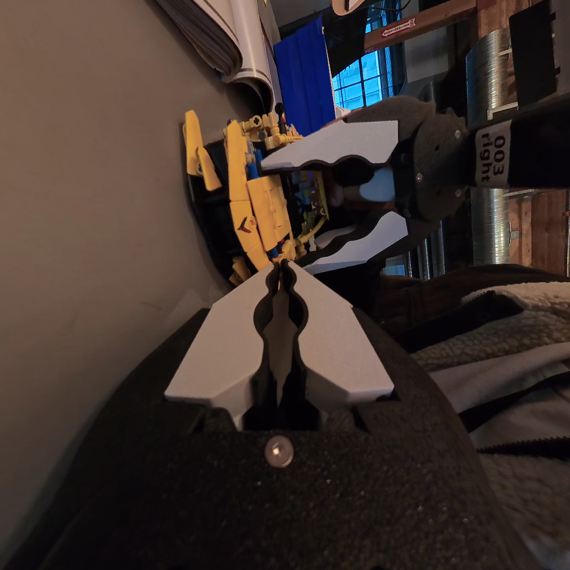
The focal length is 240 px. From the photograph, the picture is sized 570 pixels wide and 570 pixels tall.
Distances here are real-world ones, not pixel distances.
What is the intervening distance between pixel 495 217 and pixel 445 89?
10.144 ft

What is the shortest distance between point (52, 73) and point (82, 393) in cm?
9.7

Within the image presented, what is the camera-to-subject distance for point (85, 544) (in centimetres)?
3.8

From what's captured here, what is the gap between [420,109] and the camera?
0.159m

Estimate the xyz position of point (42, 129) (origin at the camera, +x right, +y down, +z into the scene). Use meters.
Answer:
(-0.069, -0.044, 0.068)

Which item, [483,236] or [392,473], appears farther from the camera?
[483,236]

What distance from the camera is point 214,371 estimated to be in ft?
0.231

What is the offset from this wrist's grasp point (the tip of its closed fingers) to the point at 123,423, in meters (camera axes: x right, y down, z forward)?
(-0.039, 0.048, -0.095)

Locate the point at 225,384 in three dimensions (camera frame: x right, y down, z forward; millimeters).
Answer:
(-16, 28, 66)

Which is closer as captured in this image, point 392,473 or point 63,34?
point 392,473

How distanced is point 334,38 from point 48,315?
5.319ft

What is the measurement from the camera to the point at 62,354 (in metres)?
0.065

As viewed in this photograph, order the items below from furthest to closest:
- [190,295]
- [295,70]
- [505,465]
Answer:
[295,70], [505,465], [190,295]

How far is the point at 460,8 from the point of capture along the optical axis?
3.040m

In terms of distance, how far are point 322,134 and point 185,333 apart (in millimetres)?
136

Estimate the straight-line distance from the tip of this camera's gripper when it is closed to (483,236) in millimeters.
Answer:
4083

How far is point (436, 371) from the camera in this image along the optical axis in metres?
0.225

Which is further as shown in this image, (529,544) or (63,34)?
(529,544)

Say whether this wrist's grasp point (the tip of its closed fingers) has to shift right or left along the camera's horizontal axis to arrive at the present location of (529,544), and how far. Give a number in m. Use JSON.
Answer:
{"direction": "right", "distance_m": 0.131}

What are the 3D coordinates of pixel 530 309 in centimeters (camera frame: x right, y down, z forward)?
(21.6, 2.2, 21.0)

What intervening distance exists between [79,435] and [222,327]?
48 mm

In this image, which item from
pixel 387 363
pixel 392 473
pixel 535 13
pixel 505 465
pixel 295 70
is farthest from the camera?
pixel 535 13

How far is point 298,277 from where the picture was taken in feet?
0.379

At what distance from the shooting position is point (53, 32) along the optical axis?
75 millimetres

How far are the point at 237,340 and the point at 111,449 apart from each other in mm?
40

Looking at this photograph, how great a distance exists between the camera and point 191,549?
3.8 cm

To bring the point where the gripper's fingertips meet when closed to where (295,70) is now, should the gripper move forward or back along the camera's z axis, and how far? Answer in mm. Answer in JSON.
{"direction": "forward", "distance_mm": 334}
